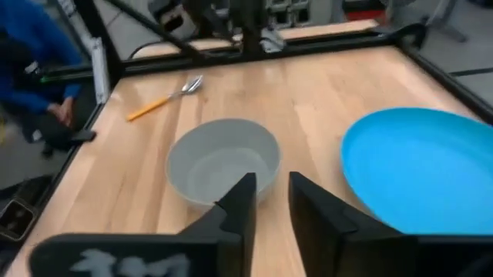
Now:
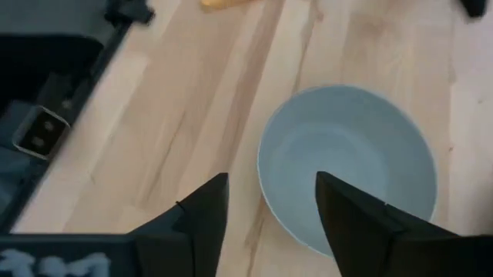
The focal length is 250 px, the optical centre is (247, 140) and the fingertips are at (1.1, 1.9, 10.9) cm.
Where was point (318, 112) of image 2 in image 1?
[210, 143]
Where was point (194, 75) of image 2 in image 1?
[128, 155]
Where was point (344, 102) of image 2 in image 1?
[221, 130]
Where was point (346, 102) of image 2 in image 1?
[221, 130]
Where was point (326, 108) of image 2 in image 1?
[213, 138]
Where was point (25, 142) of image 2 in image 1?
[2, 226]
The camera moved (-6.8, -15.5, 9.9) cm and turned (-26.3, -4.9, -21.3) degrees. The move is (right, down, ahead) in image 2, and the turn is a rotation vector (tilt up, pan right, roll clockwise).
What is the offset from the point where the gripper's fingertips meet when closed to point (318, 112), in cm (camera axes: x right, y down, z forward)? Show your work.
Match in image 1: (210, 143)
Lens distortion: small
With the camera's turn undone = (210, 143) rotated by (26.3, 4.9, 21.3) degrees = (253, 12)
Disparity in y = 12 − 112 = -100 px
Pixels from centre = 12 − 140 = -128 px
Depth = (focal length × move down − pixels from centre × move ahead) ÷ disparity = (250 × (-15.5) − (-128) × 9.9) ÷ (-100) = (-3875 − (-1267.2)) ÷ (-100) = -2607.8 ÷ (-100) = 26.1 cm
Right of the camera = (x − centre x) × depth ÷ focal length = (318 − 247) × 26.1 ÷ 250 = 7.4 cm
Down from the camera = (y − centre y) × depth ÷ focal length = (112 − 140) × 26.1 ÷ 250 = -2.9 cm
Offset = (right, down, depth) − fingertips = (7.4, -2.9, 26.1) − (1.1, 1.9, 10.9) = (6.3, -4.8, 15.2) cm
Between the fingers? no
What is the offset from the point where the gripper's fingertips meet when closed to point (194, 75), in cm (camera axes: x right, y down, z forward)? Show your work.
Match in image 1: (128, 155)
Lens distortion: small
With the camera's turn undone = (128, 155) rotated by (26.3, 4.9, 21.3) degrees = (166, -7)
Disparity in y = -7 − 75 = -82 px
Pixels from centre = -7 − 140 = -147 px
Depth = (focal length × move down − pixels from centre × move ahead) ÷ disparity = (250 × (-15.5) − (-147) × 9.9) ÷ (-82) = (-3875 − (-1455.3)) ÷ (-82) = -2419.7 ÷ (-82) = 29.5 cm
Right of the camera = (x − centre x) × depth ÷ focal length = (194 − 247) × 29.5 ÷ 250 = -6.3 cm
Down from the camera = (y − centre y) × depth ÷ focal length = (75 − 140) × 29.5 ÷ 250 = -7.7 cm
Offset = (right, down, depth) − fingertips = (-6.3, -7.7, 29.5) − (1.1, 1.9, 10.9) = (-7.4, -9.6, 18.6) cm
Between the fingers? no
